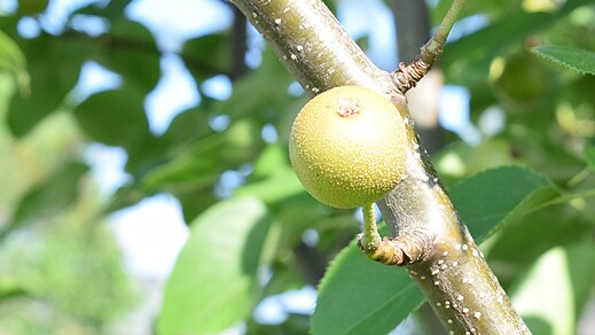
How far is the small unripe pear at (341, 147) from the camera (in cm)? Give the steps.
Opposite edges: (347, 85), (347, 209)
Physical size ~ 3.4 cm
Size in pixels = 209 - 85 = 124 px
Focal length ~ 2130 px
Depth = focal length * physical size / size in pixels = 2130 * 3.4 / 124 = 58.4 cm
